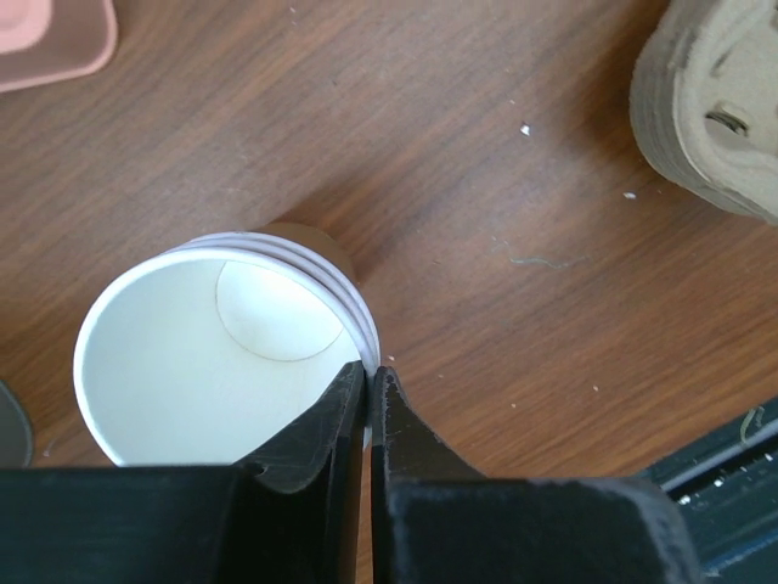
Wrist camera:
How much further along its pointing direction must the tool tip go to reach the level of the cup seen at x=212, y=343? 28 millimeters.
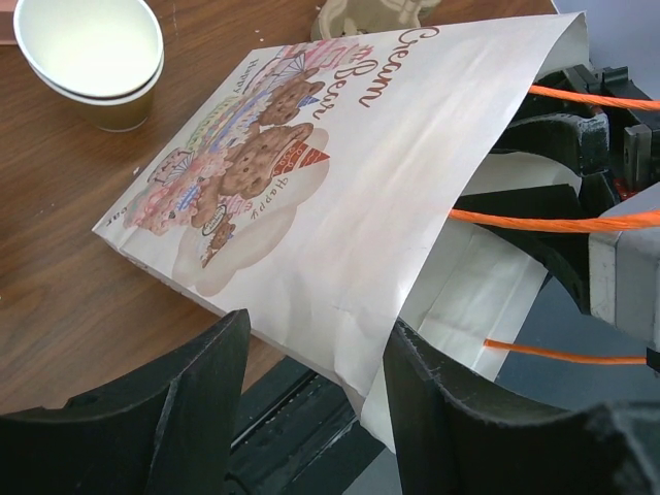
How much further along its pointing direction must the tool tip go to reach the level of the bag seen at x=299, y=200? 60 millimeters.
